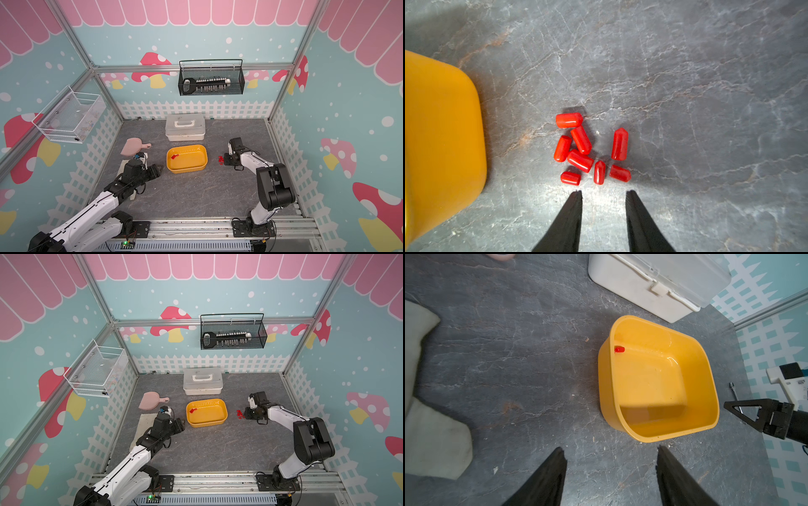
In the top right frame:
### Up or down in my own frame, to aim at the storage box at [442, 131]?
Up

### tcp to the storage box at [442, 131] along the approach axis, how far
3.4 centimetres

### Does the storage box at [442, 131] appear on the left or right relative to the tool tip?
Left

